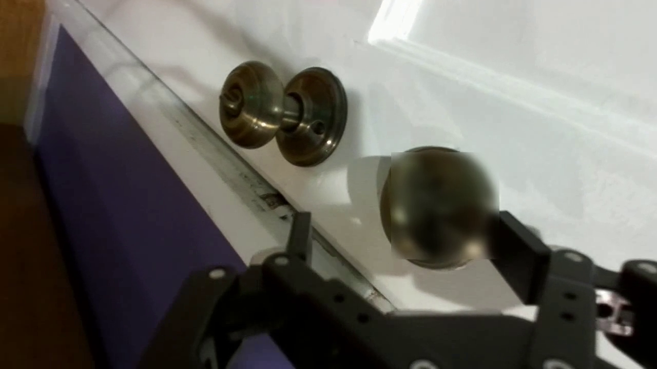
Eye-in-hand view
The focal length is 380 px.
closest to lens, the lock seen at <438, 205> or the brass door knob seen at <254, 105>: the lock
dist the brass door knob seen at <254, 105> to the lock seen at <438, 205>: 4.4 in
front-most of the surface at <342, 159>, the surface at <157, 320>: the surface at <342, 159>
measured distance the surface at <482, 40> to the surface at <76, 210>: 25.6 in
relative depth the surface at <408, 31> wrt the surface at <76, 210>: -14.9 in
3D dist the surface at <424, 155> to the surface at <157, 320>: 13.7 in
